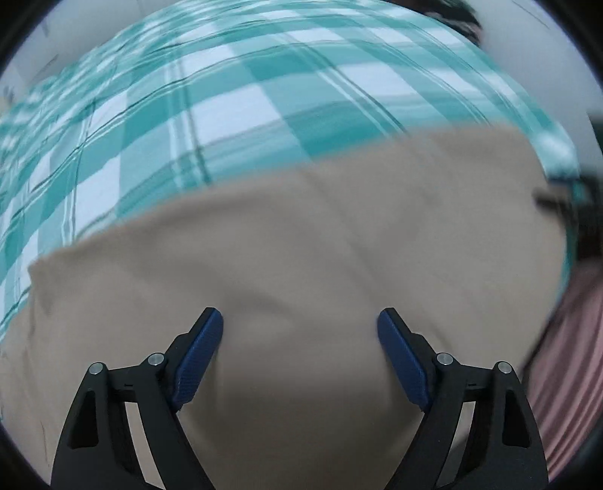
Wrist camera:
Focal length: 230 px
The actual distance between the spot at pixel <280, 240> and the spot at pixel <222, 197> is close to 0.047 metres.
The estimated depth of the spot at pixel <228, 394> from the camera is 0.110 metres.
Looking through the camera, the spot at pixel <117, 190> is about 0.167 metres away.
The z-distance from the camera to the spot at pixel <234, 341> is 0.122 metres.
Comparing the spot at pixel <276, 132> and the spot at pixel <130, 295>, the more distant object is the spot at pixel <276, 132>.
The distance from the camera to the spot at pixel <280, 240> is 0.137 metres.
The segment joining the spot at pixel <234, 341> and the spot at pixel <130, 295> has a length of 0.084 metres.
